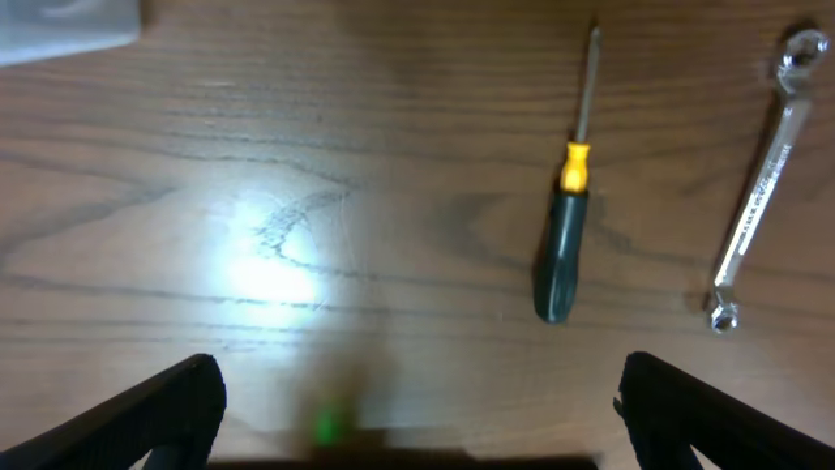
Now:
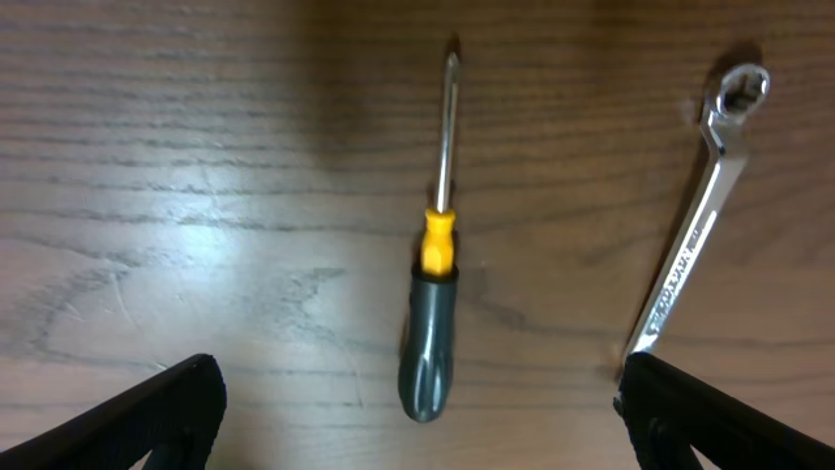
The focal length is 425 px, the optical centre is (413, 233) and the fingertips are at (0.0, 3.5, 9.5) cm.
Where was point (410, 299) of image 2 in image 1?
[549, 217]
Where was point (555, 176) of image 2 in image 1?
[659, 121]
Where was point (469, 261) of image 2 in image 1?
[592, 188]
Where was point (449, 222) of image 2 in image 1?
[586, 150]
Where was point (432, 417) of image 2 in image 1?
[561, 320]
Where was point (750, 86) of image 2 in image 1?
[810, 48]
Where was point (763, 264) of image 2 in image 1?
[830, 200]
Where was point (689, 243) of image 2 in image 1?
[766, 174]
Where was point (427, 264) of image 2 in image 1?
[568, 184]
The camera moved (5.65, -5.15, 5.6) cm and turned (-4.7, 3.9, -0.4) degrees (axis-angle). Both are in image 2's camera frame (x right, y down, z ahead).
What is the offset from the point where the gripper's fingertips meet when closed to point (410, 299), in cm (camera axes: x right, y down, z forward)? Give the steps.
In image 1: (549, 217)
Lens distortion: small
With the camera's turn undone = (549, 217) rotated by (4.7, -3.9, 0.4) degrees = (519, 183)
Disparity in y = 183 − 299 = -116 px
Pixels from centre = 183 − 233 = -50 px
Depth = (focal length × move down − pixels from centre × move ahead) ÷ disparity = (425 × (-5.15) − (-50) × 5.6) ÷ (-116) = (-2188.75 − (-280)) ÷ (-116) = -1908.75 ÷ (-116) = 16.5 cm
Right of the camera = (x − centre x) × depth ÷ focal length = (410 − 413) × 16.5 ÷ 425 = -0.1 cm
Down from the camera = (y − centre y) × depth ÷ focal length = (299 − 233) × 16.5 ÷ 425 = 2.6 cm
Offset = (right, down, depth) − fingertips = (-0.1, 2.6, 16.5) − (0.0, 3.5, 9.5) = (-0.1, -0.9, 7.0) cm
Would closing now pinch that exact spot? no
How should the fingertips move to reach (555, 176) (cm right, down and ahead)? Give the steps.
In image 1: (659, 121)
Lens distortion: small
With the camera's turn undone = (659, 121) rotated by (4.7, -3.9, 0.4) degrees = (628, 89)
Disparity in y = 89 − 176 = -87 px
Pixels from centre = 89 − 233 = -144 px
Depth = (focal length × move down − pixels from centre × move ahead) ÷ disparity = (425 × (-5.15) − (-144) × 5.6) ÷ (-87) = (-2188.75 − (-806.4)) ÷ (-87) = -1382.35 ÷ (-87) = 15.9 cm
Right of the camera = (x − centre x) × depth ÷ focal length = (555 − 413) × 15.9 ÷ 425 = 5.3 cm
Down from the camera = (y − centre y) × depth ÷ focal length = (176 − 233) × 15.9 ÷ 425 = -2.1 cm
Offset = (right, down, depth) − fingertips = (5.3, -2.1, 15.9) − (0.0, 3.5, 9.5) = (5.3, -5.6, 6.4) cm
Would closing now pinch that exact spot? no
